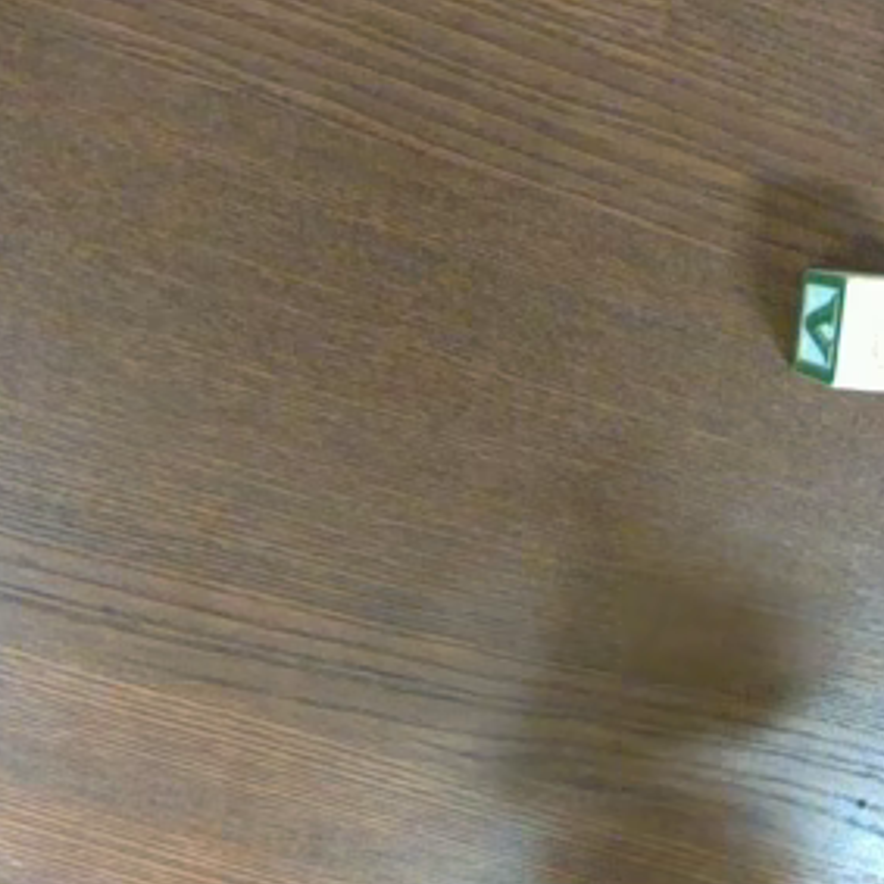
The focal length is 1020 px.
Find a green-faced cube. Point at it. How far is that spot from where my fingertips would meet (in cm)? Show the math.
Where the fingertips would meet: at (414, 711), depth ≈ 9.5 cm
Green-faced cube: at (882, 332), depth ≈ 26.8 cm
Forward = object depth - fingertip depth = 26.8 - 9.5 = 17.3 cm
Right of the fingertips ≈ 12.2 cm
Down from the fingertips ≈ -3.9 cm
Distance = √(forward² + right² + down²) = √(17.3² + 12.2² + (-3.9)²) = 21.5 cm
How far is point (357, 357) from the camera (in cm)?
29.6
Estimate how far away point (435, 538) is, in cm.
30.3
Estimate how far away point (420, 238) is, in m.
0.293
